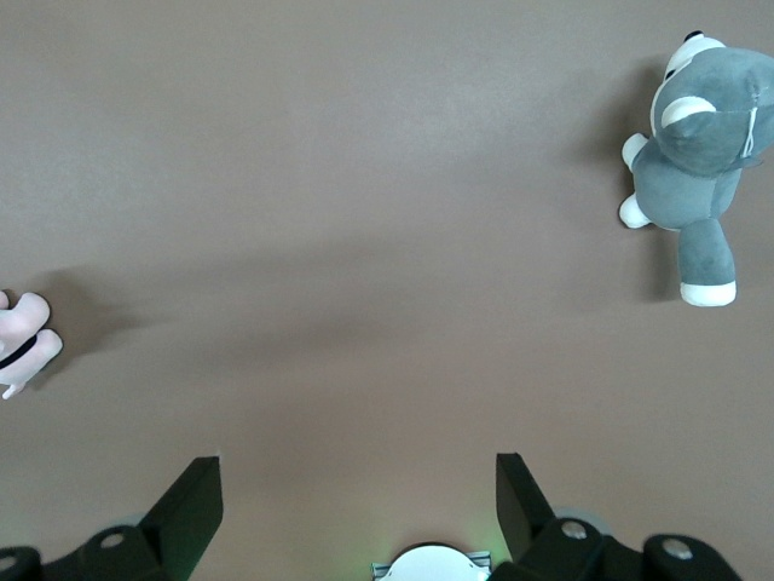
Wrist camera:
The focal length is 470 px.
vertical offset of the toy located at (714, 102) from the tool axis in the end effector's frame?
(A) down: 20 cm
(B) up: 20 cm
B
Align with the toy located at (714, 102): left or right?
(A) right
(B) left
A
Along the approach axis only, how far from the fingertips to the toy located at (714, 102)?
(A) 27 cm
(B) 18 cm
(C) 8 cm
(D) 12 cm
A
